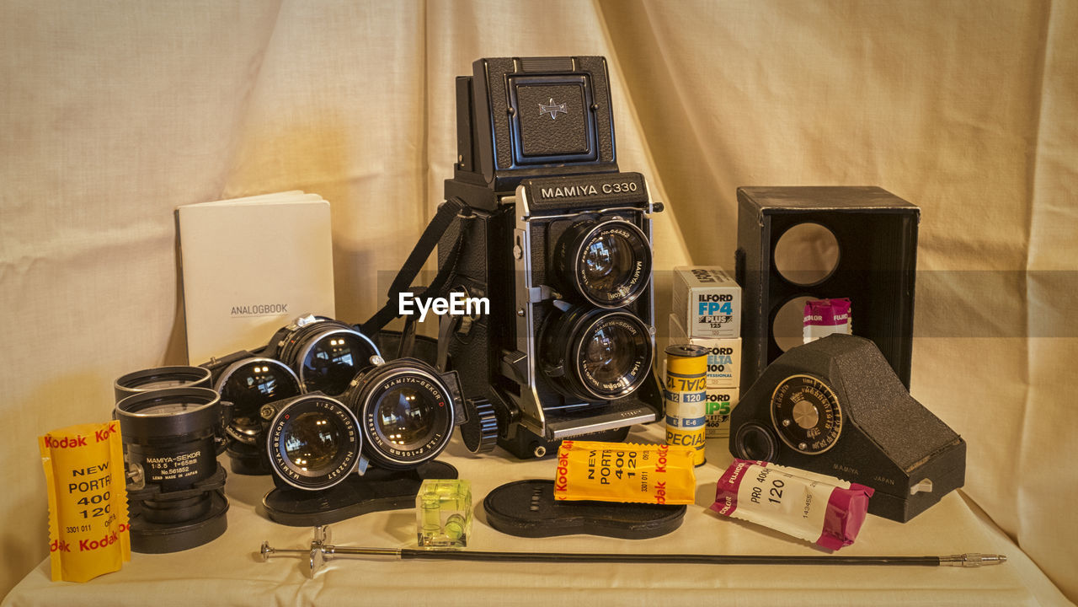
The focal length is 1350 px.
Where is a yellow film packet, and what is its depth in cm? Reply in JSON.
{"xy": [85, 500], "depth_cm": 68.4}
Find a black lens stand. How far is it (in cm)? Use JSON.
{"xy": [353, 495], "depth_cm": 76.8}
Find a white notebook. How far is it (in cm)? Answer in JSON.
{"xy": [253, 268], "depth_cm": 91.1}
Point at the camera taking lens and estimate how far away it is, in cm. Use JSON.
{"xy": [173, 467], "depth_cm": 71.8}
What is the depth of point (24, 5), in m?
0.749
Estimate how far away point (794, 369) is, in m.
0.800
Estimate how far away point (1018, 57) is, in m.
0.931
